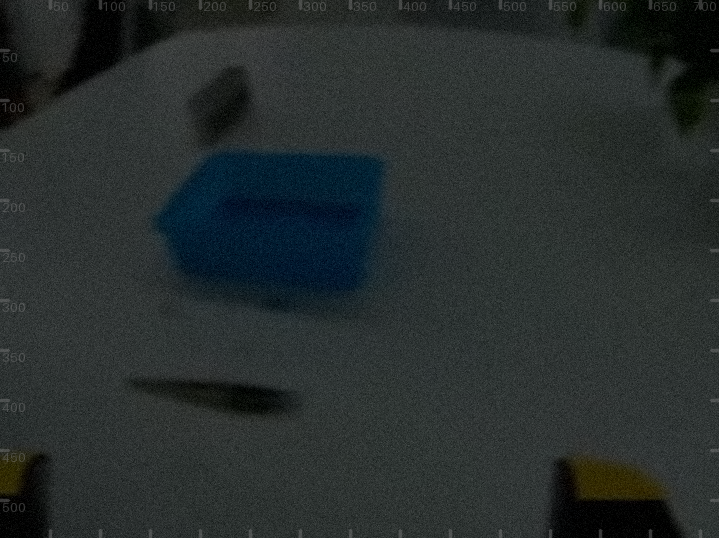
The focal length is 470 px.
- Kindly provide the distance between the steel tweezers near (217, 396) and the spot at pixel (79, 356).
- 12.2 cm
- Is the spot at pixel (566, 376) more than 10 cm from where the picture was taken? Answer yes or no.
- Yes
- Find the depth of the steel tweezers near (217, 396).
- 28.7 cm
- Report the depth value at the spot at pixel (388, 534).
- 22.0 cm
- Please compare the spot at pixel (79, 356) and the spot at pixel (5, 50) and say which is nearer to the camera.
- The spot at pixel (79, 356)
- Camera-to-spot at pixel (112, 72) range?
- 91.5 cm
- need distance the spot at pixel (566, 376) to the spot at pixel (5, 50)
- 279.8 cm
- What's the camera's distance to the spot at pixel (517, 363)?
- 30.0 cm
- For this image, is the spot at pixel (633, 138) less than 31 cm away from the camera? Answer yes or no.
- No
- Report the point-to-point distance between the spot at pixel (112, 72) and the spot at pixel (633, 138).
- 105.2 cm
